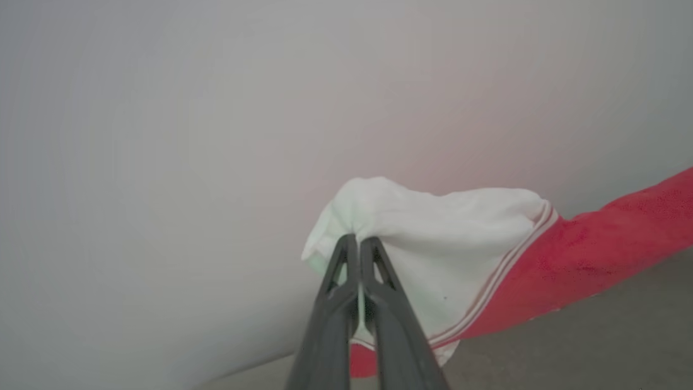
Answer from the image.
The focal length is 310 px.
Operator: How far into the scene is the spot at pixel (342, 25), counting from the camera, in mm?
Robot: ~269 mm
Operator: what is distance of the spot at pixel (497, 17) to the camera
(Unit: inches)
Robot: ~11.0 in
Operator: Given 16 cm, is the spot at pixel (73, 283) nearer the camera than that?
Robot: no
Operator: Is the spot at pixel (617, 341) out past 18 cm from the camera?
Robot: yes
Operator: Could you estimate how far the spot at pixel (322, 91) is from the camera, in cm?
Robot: ~29.4 cm
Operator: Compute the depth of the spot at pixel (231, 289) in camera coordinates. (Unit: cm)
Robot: ~40.2 cm
